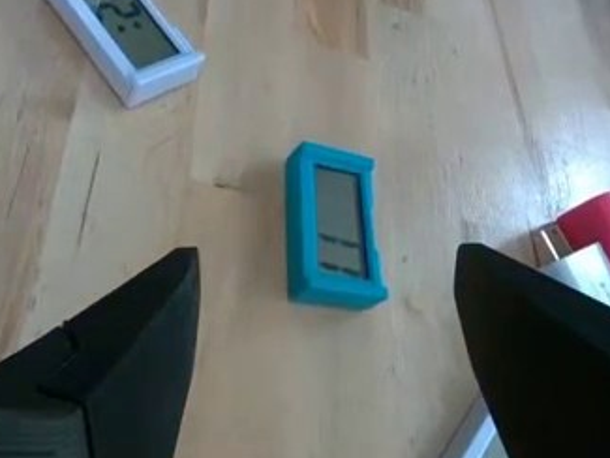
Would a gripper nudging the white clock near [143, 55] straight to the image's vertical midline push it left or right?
Right
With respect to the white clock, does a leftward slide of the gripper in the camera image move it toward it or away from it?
Toward it
